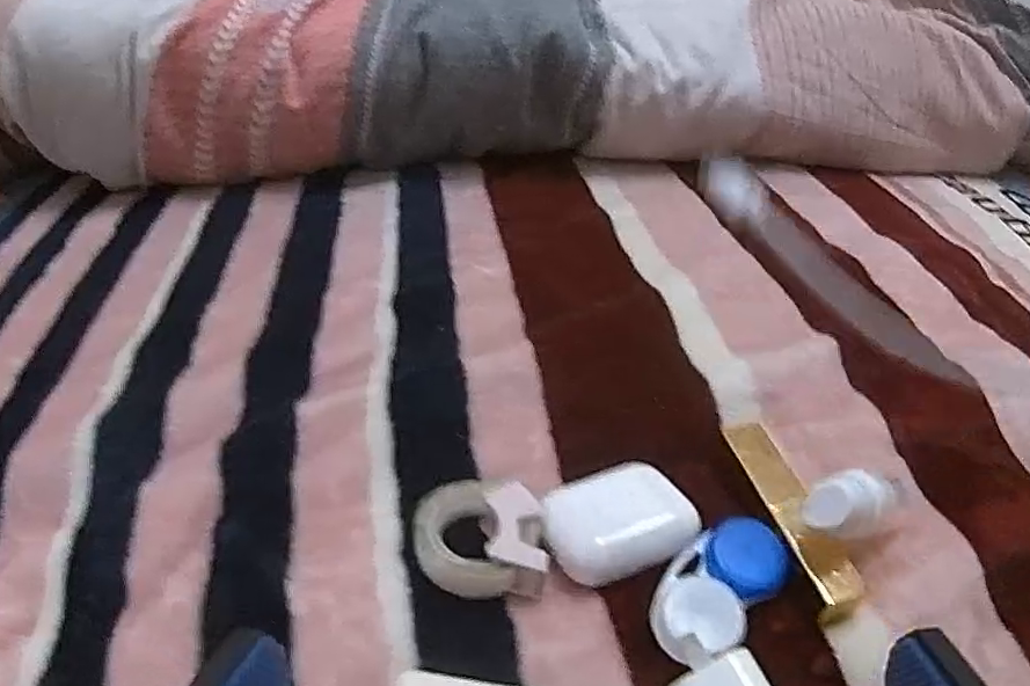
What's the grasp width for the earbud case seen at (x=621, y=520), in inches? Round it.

Around 2 in across.

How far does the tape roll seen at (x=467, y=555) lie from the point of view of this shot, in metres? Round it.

0.24 m or so.

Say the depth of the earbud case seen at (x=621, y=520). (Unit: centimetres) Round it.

Roughly 25 cm from the viewpoint.

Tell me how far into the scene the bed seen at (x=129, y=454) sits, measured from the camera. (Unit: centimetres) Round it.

About 26 cm.

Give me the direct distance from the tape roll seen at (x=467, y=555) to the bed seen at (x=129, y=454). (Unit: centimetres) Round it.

The distance is about 16 cm.

